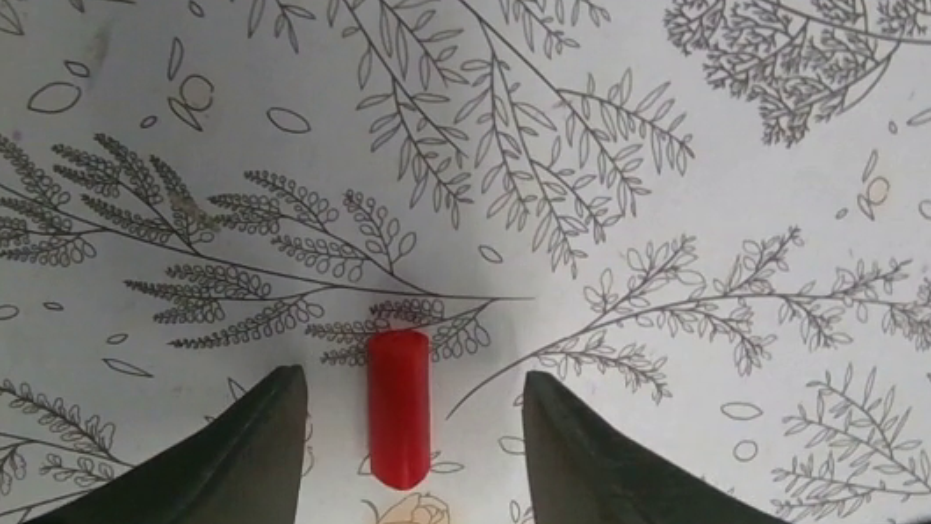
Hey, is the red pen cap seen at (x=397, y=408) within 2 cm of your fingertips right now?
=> Yes
